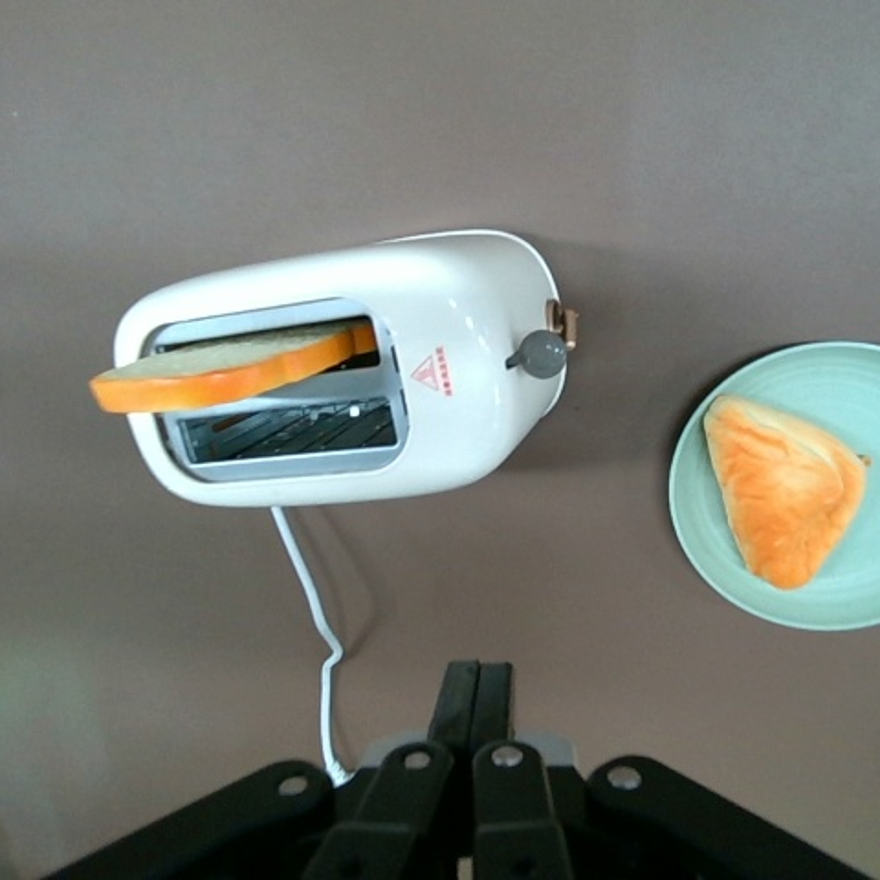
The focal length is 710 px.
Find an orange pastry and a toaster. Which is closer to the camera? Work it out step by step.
Orange pastry: at (789, 477), depth ≈ 43.2 cm
Toaster: at (426, 411), depth ≈ 34.7 cm
Compare the depths: 34.7 < 43.2
Closer to the camera: toaster
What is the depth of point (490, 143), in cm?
46.0
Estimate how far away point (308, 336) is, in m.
0.360
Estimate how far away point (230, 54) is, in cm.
48.1
